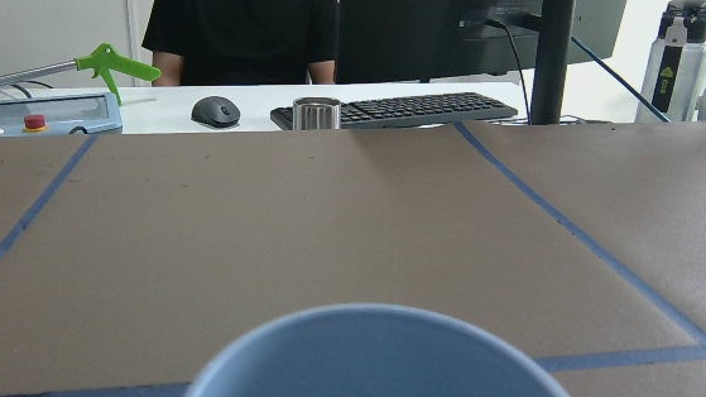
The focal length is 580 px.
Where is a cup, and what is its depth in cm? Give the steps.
Pixel: (313, 114)
Endpoints: (293, 113), (339, 113)
Span in pixels = 339 − 293 = 46 px
Physical span ≈ 5.4 cm
Depth = focal length × physical span ÷ span in pixels = 580 × 5.4 ÷ 46 = 68.1 cm
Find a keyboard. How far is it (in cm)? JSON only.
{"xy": [408, 111], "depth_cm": 104.7}
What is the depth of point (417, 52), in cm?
74.7
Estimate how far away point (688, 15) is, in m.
0.740
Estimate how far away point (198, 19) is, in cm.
147.2
